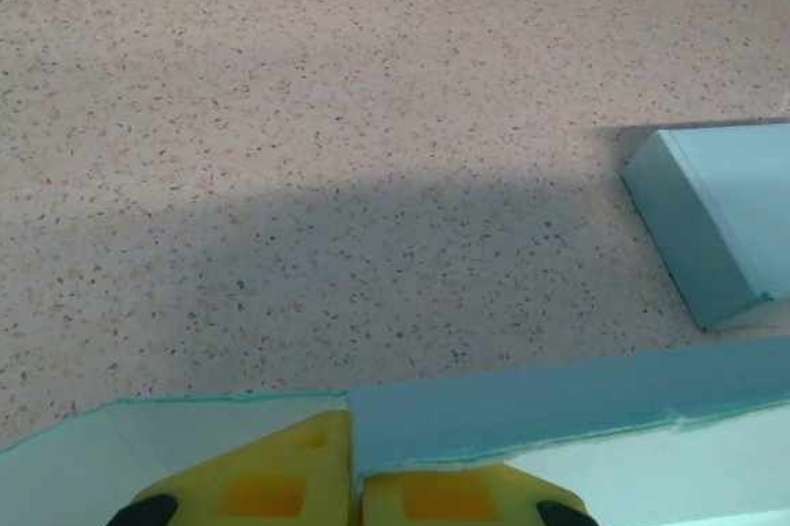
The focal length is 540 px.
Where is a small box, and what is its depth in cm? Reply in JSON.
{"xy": [709, 187], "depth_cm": 27.0}
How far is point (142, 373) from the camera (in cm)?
23.2
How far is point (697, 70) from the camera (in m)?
0.382
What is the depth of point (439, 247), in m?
0.282
